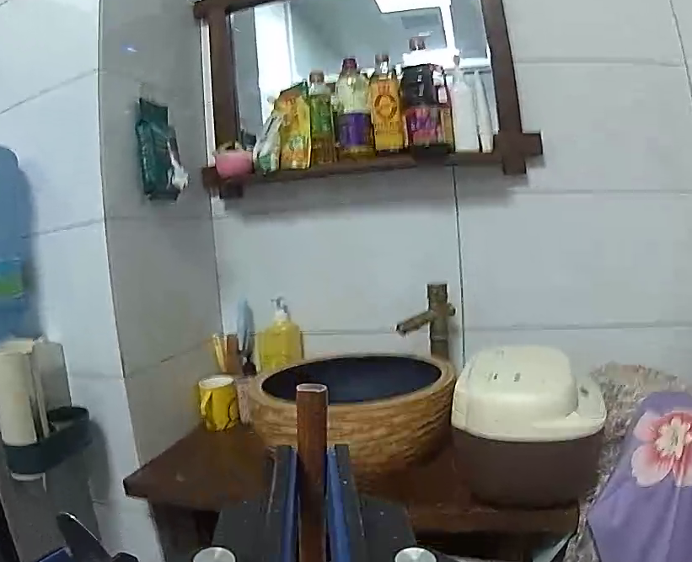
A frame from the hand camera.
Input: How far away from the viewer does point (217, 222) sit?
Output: 49.7 in, roughly.
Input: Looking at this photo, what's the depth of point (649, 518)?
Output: Estimated at 23.0 in.
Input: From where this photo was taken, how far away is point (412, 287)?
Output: It's about 45.5 in away.
